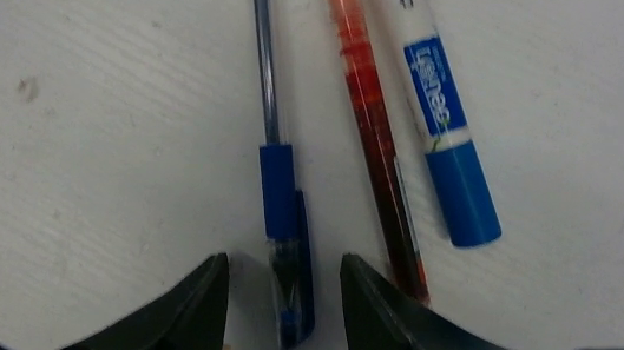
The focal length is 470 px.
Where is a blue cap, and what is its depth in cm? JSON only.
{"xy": [458, 176], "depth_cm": 13.7}
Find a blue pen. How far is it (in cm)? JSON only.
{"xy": [284, 213], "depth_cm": 14.4}
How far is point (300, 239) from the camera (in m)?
0.147
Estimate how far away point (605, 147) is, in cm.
14.6
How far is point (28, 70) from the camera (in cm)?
15.3
